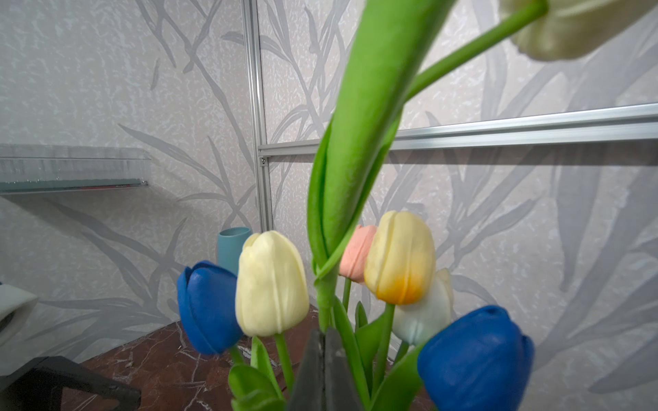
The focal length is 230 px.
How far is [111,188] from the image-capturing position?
1.460 feet

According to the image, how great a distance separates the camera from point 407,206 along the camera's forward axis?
0.426 meters

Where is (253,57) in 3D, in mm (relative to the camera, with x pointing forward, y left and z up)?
(677, 197, 413)

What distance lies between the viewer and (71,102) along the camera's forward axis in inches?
18.55

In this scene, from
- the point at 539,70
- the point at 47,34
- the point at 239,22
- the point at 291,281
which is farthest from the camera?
the point at 239,22

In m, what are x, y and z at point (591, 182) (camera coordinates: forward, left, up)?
(0.260, -0.305, 0.026)

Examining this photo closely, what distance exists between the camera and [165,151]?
0.588m

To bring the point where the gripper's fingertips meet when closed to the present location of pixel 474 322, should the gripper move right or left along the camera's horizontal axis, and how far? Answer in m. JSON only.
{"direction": "right", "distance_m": 0.061}

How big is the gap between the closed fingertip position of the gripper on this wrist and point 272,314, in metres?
0.023

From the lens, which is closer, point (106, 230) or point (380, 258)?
point (380, 258)

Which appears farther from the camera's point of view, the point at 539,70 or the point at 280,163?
the point at 280,163

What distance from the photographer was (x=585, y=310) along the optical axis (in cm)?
27.8

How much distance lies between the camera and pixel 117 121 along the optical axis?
521mm

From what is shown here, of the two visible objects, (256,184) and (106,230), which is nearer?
(106,230)

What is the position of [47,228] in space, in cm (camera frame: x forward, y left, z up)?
(47.1, 55.9, -4.1)

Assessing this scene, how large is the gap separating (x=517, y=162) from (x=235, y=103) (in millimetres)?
679

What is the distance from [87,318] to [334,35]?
0.806 m

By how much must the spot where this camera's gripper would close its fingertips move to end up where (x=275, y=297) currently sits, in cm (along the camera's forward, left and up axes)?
(0.9, 1.9, 1.3)

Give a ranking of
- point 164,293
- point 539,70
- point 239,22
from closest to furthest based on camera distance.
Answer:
point 539,70 → point 164,293 → point 239,22

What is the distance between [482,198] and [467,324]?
311 millimetres

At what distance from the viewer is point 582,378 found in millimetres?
287

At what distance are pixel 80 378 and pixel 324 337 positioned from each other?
0.784ft

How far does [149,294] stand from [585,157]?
33.88 inches

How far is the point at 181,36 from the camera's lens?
57.9 centimetres

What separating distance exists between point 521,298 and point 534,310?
18 millimetres

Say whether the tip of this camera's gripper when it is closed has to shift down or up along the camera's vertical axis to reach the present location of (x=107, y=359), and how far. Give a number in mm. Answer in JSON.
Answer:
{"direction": "down", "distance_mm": 238}

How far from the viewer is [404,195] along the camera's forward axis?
1.404 feet
